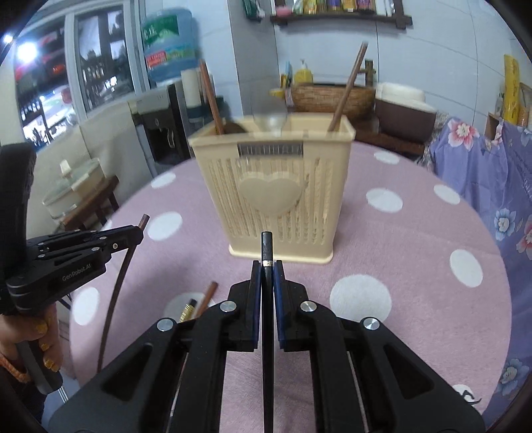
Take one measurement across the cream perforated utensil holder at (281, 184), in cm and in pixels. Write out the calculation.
Real span ~ 12.7 cm
Edge pixels: (204, 179), (343, 190)
Span in the image = sqrt((343 - 204)**2 + (190 - 179)**2) = 139 px
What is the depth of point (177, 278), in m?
0.24
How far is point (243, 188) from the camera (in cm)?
18.3
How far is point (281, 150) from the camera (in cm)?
15.2
